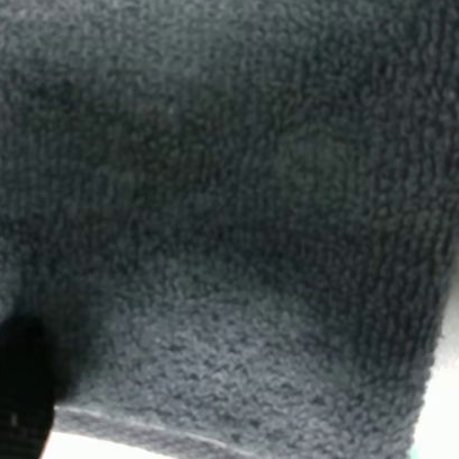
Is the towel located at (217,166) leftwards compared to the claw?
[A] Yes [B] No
[A]
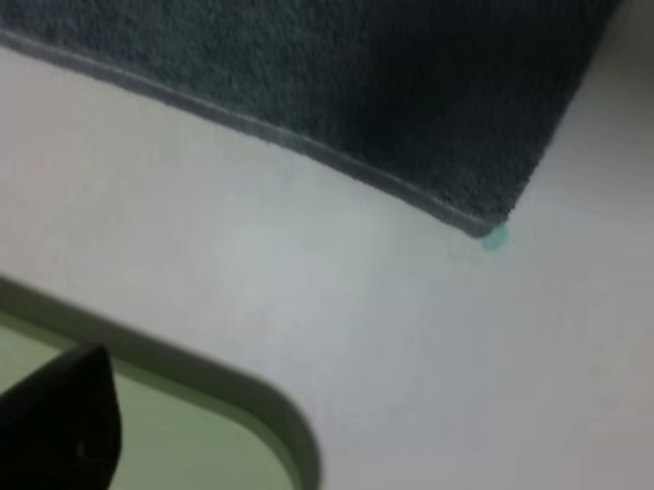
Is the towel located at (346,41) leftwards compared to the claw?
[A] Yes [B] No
[A]
